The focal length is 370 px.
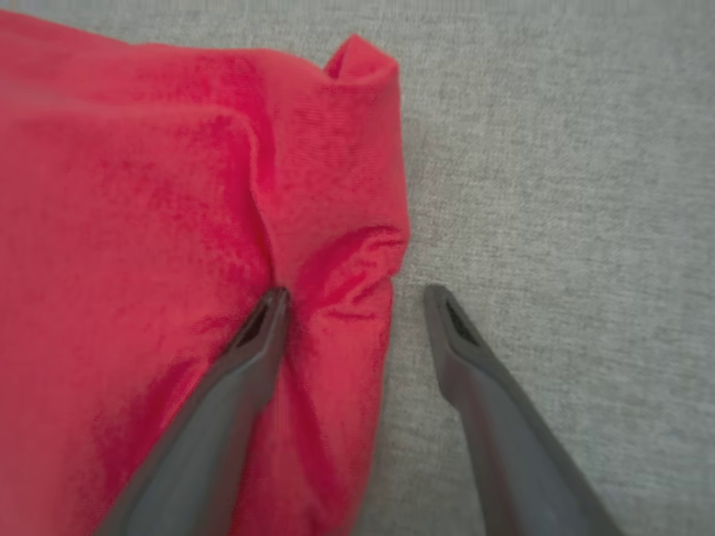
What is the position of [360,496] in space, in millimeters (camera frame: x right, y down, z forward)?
(1, 56, 90)

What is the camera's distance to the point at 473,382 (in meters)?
0.076

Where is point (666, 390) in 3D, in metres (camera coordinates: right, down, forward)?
(0.075, 0.030, 0.090)

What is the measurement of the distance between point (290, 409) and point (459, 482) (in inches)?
1.77

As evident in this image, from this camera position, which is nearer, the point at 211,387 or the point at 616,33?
the point at 211,387

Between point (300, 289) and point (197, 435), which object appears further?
point (300, 289)

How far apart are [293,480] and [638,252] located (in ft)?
0.342

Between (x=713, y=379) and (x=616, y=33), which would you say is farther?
(x=616, y=33)

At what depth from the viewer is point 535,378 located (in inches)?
3.65

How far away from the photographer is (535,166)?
4.04 inches

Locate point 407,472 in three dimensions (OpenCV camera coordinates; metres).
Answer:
(0.012, 0.051, 0.092)

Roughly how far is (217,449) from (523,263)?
8.3cm

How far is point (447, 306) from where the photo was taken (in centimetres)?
9.3

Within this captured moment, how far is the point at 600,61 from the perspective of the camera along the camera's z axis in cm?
10.8

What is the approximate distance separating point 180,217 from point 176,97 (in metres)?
0.035

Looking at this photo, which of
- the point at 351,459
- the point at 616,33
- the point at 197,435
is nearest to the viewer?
the point at 197,435

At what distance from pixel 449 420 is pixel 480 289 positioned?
3.4 centimetres

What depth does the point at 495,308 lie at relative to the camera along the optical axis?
0.096 metres

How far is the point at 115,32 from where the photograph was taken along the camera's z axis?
12.9 cm

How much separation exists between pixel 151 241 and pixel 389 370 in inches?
2.87

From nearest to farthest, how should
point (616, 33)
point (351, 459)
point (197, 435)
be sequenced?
point (197, 435) → point (351, 459) → point (616, 33)

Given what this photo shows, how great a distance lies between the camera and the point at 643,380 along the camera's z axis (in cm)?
9.0

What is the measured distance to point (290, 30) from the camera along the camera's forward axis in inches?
4.72
